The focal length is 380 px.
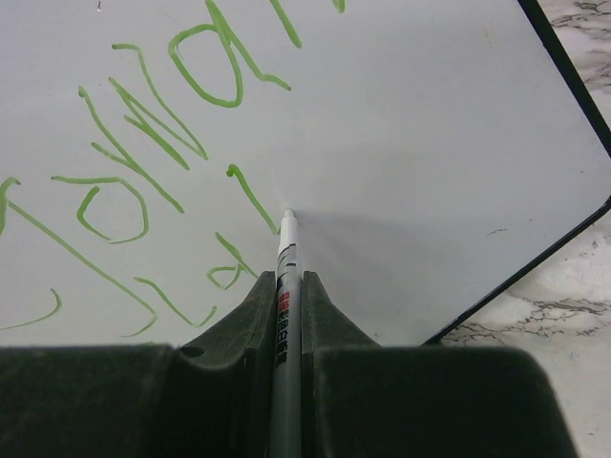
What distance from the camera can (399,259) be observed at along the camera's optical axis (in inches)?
8.86

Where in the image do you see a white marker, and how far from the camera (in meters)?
(285, 277), 0.134 meters

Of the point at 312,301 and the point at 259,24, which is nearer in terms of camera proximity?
the point at 312,301

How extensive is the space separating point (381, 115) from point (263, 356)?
13.8 cm

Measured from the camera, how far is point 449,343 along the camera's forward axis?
0.874ft

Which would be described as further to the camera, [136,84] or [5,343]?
[5,343]

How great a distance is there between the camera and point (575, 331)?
0.232 metres

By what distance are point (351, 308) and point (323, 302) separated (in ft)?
0.447

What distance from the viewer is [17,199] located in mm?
169

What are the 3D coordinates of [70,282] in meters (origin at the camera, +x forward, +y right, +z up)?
(0.196, -0.126, -0.027)

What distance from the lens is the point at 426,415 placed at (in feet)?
0.103

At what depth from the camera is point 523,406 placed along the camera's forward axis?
1.27 inches

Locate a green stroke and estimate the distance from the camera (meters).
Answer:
(250, 196), 0.186 meters

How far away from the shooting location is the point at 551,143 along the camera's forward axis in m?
0.199

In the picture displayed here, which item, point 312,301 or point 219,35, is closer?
point 312,301

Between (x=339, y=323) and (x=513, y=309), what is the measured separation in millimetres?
206

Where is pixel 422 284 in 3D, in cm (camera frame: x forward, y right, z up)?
(23.2, 7.1, -3.3)

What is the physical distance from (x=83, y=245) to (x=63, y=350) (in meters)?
0.176

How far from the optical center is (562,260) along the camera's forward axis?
0.239 m
